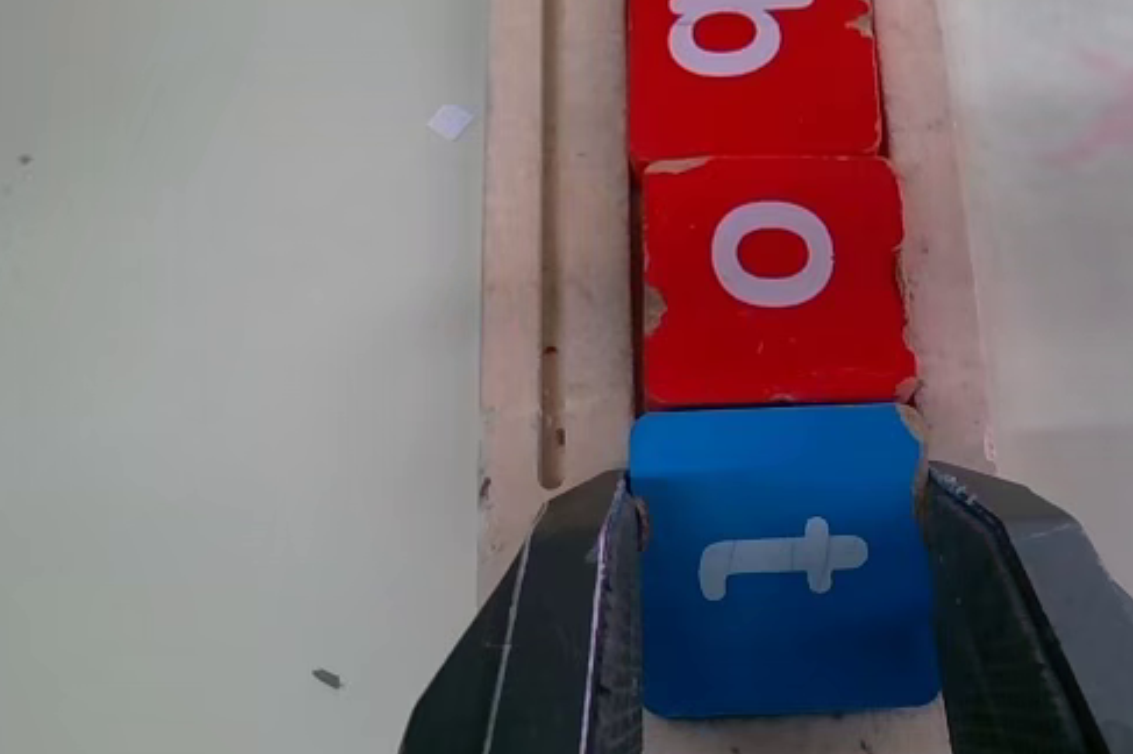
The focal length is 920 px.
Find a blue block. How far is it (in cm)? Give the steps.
Position in the image: (759, 496)
Edge pixels: (774, 409), (793, 713)
Size in pixels = sqrt((793 - 774)**2 + (713 - 409)**2) = 305 px
Physical size ~ 3.1 cm
Distance = focal length * physical size / size in pixels = 920 * 3.1 / 305 = 9.4 cm
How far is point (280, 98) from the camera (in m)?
0.12
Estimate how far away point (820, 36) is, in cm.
11.3
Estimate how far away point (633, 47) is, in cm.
11.5
